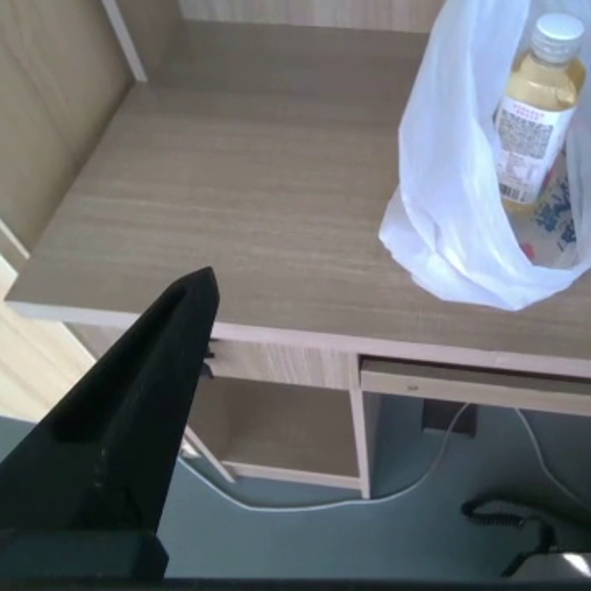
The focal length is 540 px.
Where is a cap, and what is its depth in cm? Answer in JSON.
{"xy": [558, 27], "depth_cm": 39.8}
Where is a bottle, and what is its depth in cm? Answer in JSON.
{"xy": [547, 79], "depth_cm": 41.7}
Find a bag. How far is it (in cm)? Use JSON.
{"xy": [486, 261], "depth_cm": 39.1}
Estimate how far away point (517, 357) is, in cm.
44.0
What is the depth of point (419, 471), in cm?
107.8
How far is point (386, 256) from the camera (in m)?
0.491
